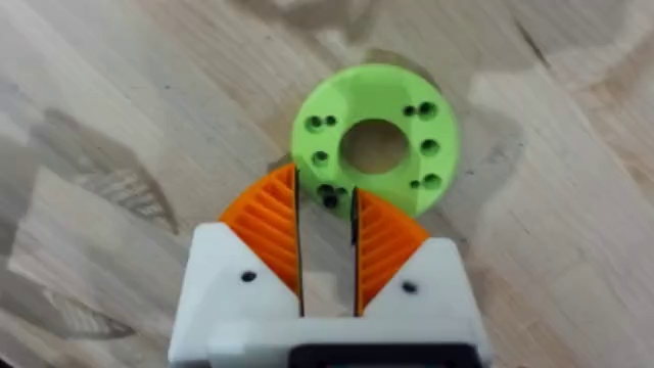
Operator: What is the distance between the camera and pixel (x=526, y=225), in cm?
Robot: 22.4
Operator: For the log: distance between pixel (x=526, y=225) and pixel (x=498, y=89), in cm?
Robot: 8.5
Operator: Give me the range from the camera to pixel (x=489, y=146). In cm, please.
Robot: 21.0
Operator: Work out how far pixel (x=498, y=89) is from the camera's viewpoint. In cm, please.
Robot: 20.0
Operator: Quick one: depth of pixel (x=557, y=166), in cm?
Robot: 21.1
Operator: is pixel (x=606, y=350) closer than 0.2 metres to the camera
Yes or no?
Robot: No
